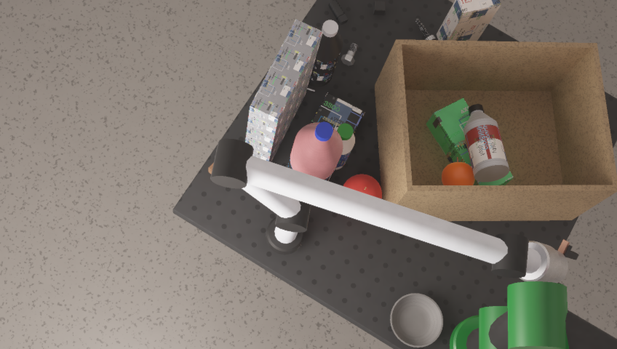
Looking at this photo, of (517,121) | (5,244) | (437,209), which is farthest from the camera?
(5,244)

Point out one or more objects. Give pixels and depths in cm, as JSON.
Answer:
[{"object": "bowl", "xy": [416, 320], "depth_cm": 171.1}]

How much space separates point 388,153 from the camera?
171.5 centimetres

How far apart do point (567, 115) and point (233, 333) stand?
108.5 cm

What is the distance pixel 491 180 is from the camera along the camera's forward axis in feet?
5.640

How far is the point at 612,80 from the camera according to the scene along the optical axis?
2.747 metres

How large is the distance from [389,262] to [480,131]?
0.315m

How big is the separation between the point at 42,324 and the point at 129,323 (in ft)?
0.746

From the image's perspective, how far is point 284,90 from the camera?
59.58 inches

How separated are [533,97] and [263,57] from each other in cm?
99.1

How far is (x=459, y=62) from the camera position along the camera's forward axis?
5.693ft

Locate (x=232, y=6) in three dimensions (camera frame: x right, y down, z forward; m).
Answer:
(-0.234, -0.515, 2.673)

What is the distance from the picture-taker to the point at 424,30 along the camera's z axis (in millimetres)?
1894

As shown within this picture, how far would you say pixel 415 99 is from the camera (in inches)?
73.08

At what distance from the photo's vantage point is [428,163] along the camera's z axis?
1.815 meters

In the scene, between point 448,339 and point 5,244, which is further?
point 5,244

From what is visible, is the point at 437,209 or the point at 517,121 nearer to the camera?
the point at 437,209

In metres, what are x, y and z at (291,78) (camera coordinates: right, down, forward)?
(-0.030, -0.167, 1.522)
